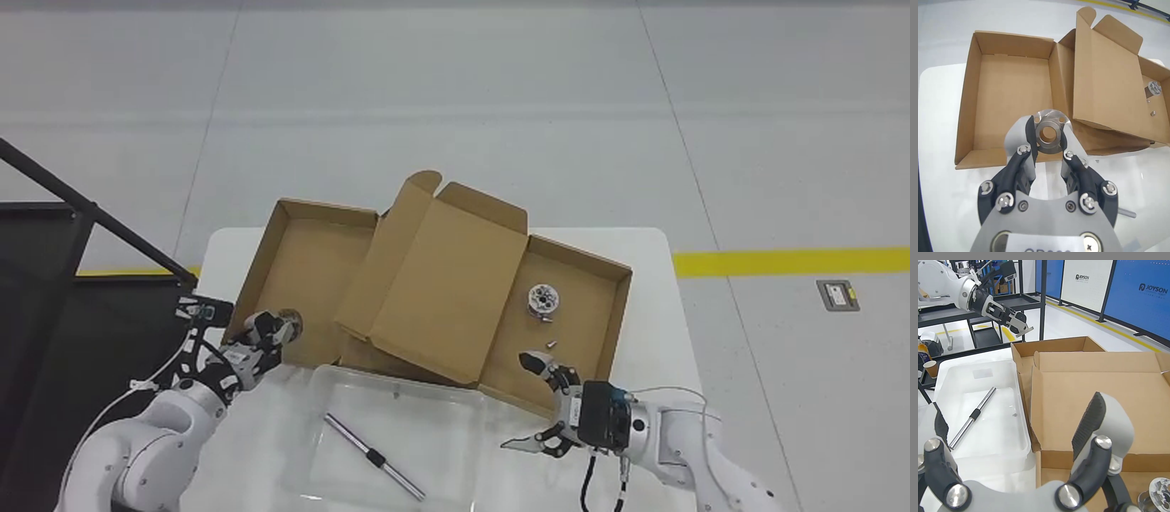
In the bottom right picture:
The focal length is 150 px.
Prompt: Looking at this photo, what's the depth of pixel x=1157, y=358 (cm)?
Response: I'd estimate 42.0 cm.

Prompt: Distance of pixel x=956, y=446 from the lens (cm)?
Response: Around 32.0 cm.

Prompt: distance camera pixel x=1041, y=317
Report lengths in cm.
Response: Estimated at 81.9 cm.

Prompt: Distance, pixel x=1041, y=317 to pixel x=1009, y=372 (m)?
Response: Looks like 0.495 m.

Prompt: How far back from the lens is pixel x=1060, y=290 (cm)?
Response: Somewhere near 273.6 cm.

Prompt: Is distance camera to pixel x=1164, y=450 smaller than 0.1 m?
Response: nope

